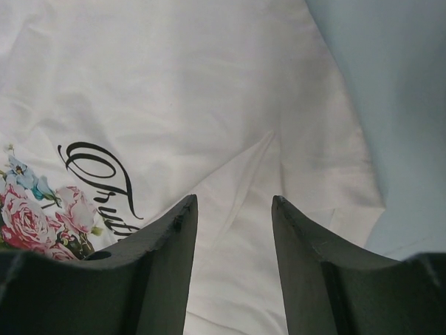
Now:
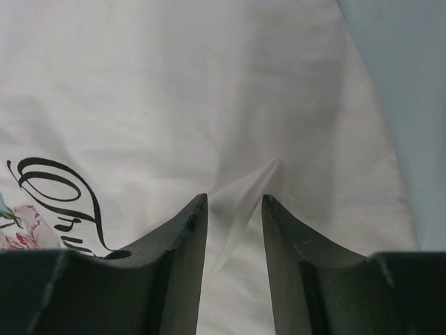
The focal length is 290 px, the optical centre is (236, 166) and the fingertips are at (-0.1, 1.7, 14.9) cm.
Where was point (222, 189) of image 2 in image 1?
[230, 161]
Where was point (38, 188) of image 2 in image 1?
[81, 167]
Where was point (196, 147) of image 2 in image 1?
[210, 129]
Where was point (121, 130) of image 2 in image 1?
[151, 118]
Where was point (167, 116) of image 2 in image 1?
[188, 106]
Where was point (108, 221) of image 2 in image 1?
[137, 193]
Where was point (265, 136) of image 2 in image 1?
[262, 116]
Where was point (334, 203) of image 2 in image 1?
[316, 166]
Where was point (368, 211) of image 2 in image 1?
[341, 171]
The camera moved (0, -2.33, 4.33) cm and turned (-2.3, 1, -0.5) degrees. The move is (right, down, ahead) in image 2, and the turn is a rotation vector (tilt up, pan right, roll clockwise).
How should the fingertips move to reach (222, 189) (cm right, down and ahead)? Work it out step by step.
Match in image 1: (230, 161)
Lens distortion: small
Corrected for the turn = (230, 161) rotated by (2.3, -1, 0.5) degrees = (225, 149)
Disparity in y = 149 - 189 = -40 px
Pixels from centre = 149 - 166 = -17 px
Depth = (focal length * move down - pixels from centre * move ahead) / disparity = (290 * (-2.33) - (-17) * 4.33) / (-40) = (-675.7 - (-73.61)) / (-40) = -602.09 / (-40) = 15.1 cm
Right of the camera = (x - centre x) * depth / focal length = (222 - 236) * 15.1 / 290 = -0.7 cm
Down from the camera = (y - centre y) * depth / focal length = (189 - 166) * 15.1 / 290 = 1.2 cm
Offset = (right, down, depth) - fingertips = (-0.7, 1.2, 15.1) - (-0.1, 1.7, 14.9) = (-0.6, -0.5, 0.2) cm
Would the fingertips close on that exact spot? yes
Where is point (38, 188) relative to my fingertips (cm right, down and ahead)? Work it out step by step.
Match in image 1: (81, 167)
Lens distortion: small
Corrected for the turn = (81, 167) rotated by (2.3, -1, 0.5) degrees = (74, 154)
Disparity in x = 74 - 38 = 36 px
Pixels from centre = 74 - 236 = -162 px
Depth = (focal length * move right - pixels from centre * move ahead) / disparity = (290 * 0 - (-162) * 4.33) / 36 = (0 - (-701.46)) / 36 = 701.46 / 36 = 19.5 cm
Right of the camera ~ -13.6 cm
Down from the camera ~ 1.5 cm
Offset = (right, down, depth) - fingertips = (-13.6, 1.5, 19.5) - (-0.1, 1.7, 14.9) = (-13.5, -0.2, 4.6) cm
Would the fingertips close on that exact spot? no
